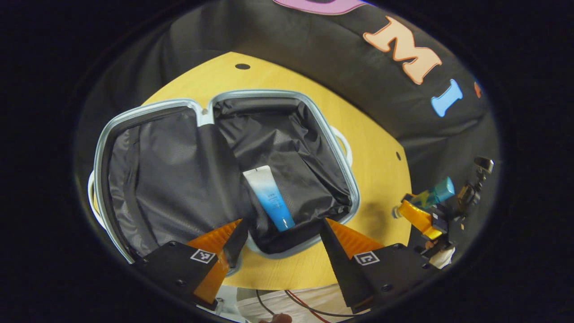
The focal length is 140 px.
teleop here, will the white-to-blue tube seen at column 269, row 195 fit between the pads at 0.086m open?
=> yes
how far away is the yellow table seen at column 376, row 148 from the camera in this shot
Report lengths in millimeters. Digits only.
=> 521
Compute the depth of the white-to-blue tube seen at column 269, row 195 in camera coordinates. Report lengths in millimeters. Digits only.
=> 232
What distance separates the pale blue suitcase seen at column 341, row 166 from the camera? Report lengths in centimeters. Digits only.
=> 28.2
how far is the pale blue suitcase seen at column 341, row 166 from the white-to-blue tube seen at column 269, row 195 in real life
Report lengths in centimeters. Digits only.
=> 15.9
